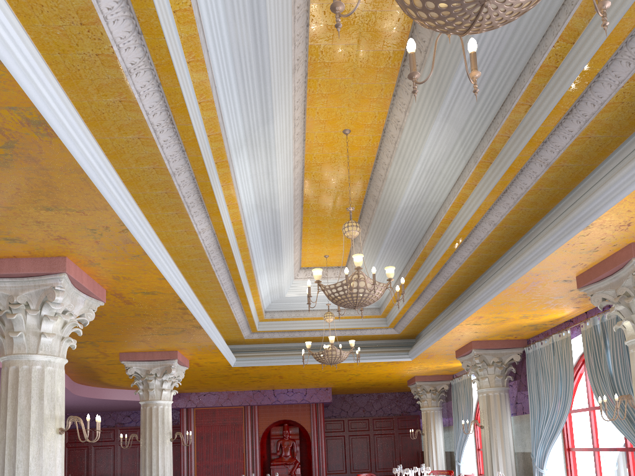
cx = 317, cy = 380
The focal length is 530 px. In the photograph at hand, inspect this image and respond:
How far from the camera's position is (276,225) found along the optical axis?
7347 millimetres

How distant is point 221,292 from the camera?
26.7 ft

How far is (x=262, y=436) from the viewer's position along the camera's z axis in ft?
55.0

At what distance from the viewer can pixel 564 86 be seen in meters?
3.90

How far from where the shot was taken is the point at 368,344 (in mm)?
12360

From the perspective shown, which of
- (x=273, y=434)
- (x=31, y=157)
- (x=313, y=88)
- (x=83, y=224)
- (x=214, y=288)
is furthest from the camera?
(x=273, y=434)

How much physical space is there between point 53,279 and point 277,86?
271 cm

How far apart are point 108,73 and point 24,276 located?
236 centimetres

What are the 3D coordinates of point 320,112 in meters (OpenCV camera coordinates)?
(0.04, -2.88, 5.70)

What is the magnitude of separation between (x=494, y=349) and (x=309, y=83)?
251 inches

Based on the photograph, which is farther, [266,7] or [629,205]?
[629,205]

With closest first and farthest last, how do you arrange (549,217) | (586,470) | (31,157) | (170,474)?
1. (31,157)
2. (549,217)
3. (586,470)
4. (170,474)

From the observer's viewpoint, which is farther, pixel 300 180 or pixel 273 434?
pixel 273 434

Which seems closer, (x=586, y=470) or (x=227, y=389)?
(x=586, y=470)

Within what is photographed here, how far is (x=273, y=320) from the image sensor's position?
11216 millimetres

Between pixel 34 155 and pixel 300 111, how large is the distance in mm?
3073

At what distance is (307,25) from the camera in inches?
178

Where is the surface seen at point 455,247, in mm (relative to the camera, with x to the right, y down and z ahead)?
(1807, -1744, 6955)

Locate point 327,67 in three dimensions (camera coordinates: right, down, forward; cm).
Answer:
(10, -297, 503)

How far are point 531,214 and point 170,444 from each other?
722 centimetres

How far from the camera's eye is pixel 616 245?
17.4 feet

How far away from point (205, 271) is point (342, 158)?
2306mm

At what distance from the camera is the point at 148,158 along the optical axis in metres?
4.38
